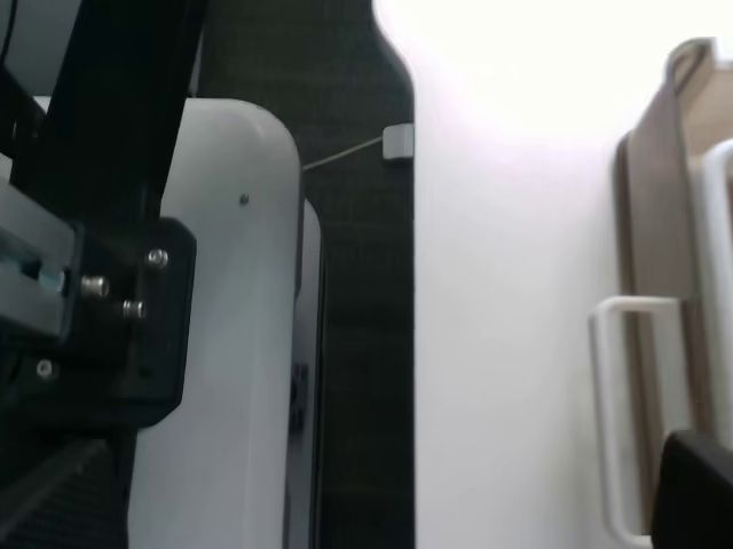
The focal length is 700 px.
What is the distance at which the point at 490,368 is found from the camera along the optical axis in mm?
349

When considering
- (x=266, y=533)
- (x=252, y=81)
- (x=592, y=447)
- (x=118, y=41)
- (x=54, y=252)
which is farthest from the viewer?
(x=252, y=81)

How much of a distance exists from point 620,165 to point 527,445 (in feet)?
0.515

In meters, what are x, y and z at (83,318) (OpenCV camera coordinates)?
(-0.101, 0.015, 0.249)

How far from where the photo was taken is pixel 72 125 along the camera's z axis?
36.4 cm

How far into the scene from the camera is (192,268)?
29.7cm

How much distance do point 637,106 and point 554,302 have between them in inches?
4.77

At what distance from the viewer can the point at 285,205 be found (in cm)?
51.4

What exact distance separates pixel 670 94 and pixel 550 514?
0.196 metres

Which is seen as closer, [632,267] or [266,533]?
[632,267]

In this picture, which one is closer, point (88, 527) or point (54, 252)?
point (88, 527)

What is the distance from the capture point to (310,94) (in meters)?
1.279

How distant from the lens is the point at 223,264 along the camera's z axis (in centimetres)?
49.8

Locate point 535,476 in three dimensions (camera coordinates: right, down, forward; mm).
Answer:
(79, 95, 335)

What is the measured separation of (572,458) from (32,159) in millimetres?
307

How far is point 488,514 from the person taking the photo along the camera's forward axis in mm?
331

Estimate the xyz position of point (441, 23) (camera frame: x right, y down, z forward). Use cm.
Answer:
(4.1, -14.6, 40.3)

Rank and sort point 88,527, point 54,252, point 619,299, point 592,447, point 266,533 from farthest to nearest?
point 266,533
point 592,447
point 619,299
point 54,252
point 88,527

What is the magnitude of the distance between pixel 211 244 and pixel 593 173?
0.268m

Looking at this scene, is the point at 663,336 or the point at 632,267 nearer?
the point at 663,336

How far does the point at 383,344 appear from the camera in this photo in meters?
1.106

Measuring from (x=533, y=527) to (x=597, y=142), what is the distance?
0.203 metres

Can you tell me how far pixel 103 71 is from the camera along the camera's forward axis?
0.370 metres
